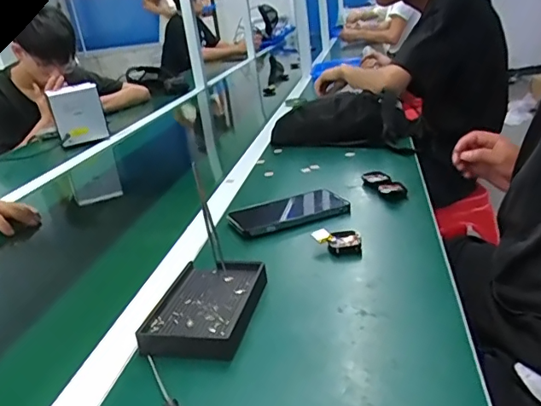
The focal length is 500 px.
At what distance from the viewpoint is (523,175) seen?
615 mm

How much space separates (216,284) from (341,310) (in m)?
0.13

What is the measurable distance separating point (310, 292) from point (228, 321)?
0.10m

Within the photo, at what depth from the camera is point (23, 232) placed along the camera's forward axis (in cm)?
80.1

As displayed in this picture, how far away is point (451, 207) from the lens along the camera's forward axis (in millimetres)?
1435

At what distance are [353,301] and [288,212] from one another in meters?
0.26

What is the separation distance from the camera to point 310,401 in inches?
14.86

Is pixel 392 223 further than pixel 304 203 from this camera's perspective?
No

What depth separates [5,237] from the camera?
2.608ft

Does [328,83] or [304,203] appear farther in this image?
[328,83]

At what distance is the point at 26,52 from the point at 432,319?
58.35 inches

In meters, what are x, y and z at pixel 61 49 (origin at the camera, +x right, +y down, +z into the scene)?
(-0.624, -0.459, 1.501)

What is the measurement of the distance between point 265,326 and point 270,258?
13.7 centimetres

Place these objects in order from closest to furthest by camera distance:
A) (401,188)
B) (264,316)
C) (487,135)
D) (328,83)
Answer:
(264,316)
(401,188)
(487,135)
(328,83)

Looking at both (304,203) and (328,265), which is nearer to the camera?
(328,265)

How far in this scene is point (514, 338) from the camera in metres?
0.61

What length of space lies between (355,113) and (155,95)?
3.841 ft

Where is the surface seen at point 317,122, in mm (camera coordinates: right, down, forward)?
(92, -160, 1001)

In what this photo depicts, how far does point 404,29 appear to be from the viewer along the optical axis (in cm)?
239.9

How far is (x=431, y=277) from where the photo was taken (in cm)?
51.6

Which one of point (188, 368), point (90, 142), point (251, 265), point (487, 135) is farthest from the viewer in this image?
point (90, 142)

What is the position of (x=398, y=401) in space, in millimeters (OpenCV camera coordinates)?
(95, 146, 371)

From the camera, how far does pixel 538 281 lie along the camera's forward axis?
620mm
